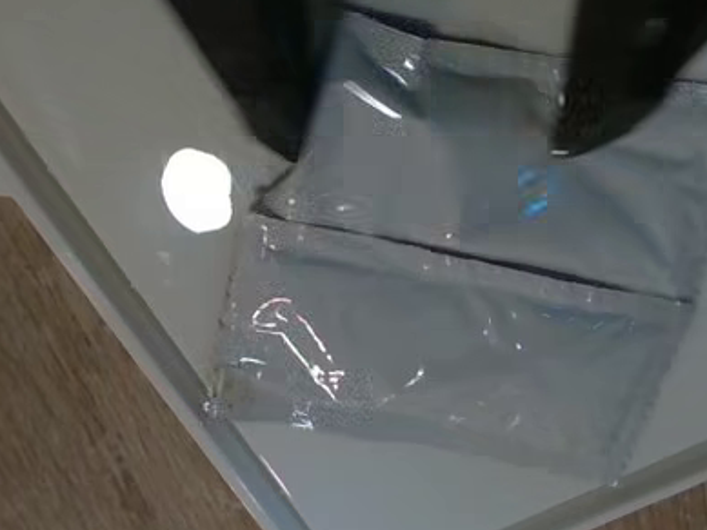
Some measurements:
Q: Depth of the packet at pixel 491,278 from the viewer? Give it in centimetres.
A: Maybe 12.5 centimeters.
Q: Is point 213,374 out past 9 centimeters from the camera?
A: yes
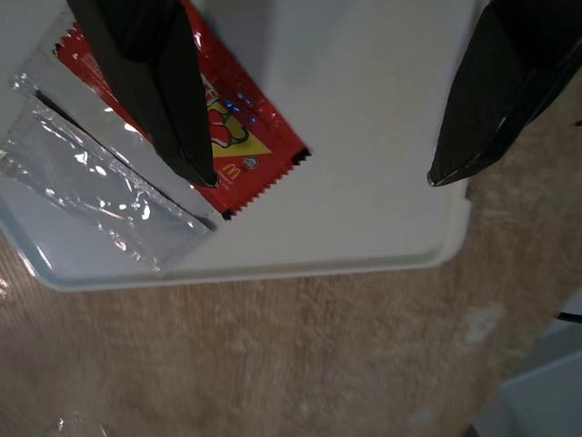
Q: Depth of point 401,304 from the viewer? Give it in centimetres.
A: Maybe 19.6 centimeters.
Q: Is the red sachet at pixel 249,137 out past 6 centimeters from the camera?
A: yes
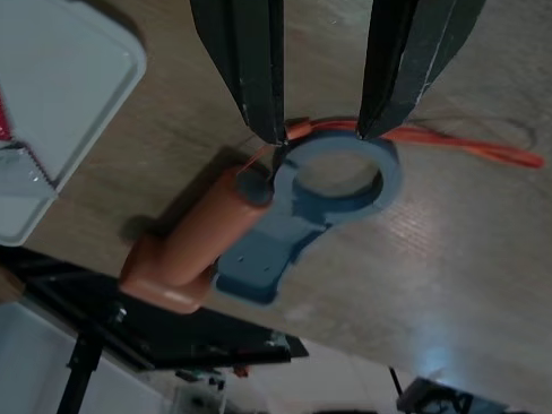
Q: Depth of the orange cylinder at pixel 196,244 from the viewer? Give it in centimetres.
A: Maybe 27.8 centimeters.
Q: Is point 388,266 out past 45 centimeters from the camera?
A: no
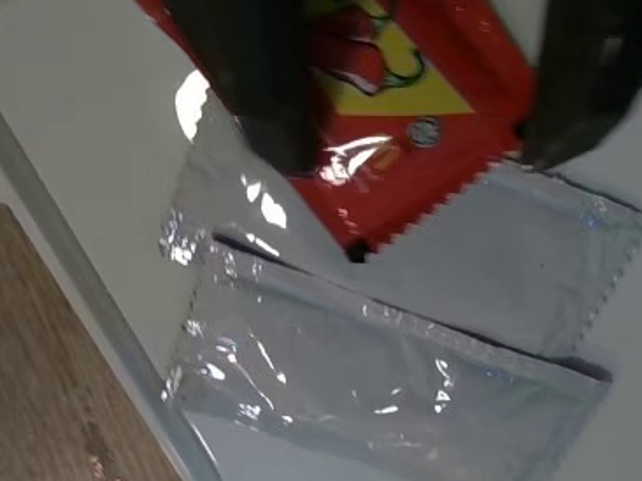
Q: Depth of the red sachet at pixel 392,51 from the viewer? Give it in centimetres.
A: Maybe 10.2 centimeters.
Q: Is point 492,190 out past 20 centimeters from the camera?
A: no
